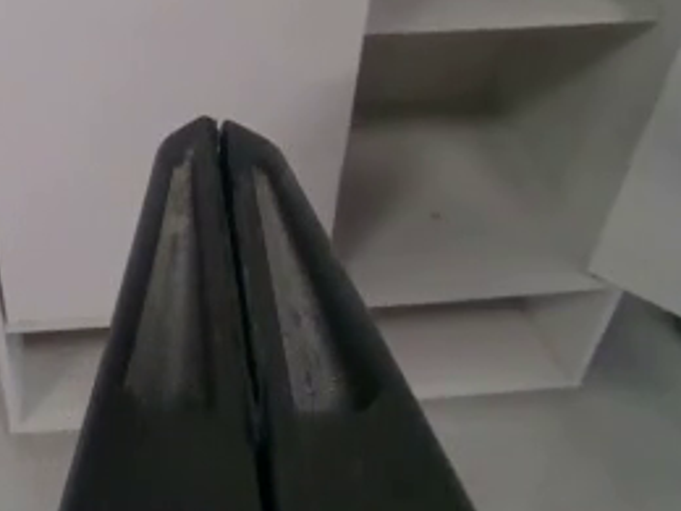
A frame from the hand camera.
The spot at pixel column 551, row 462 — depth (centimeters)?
58.3 cm
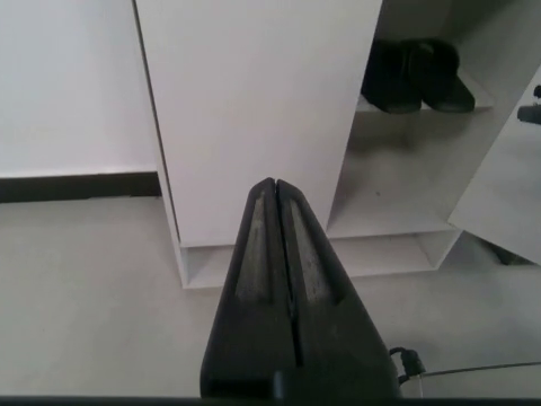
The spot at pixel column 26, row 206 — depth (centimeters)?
57.4 cm
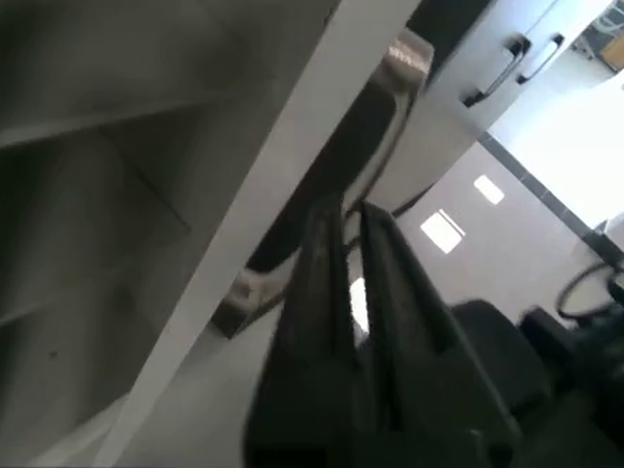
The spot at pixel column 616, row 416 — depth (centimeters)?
29.3 cm
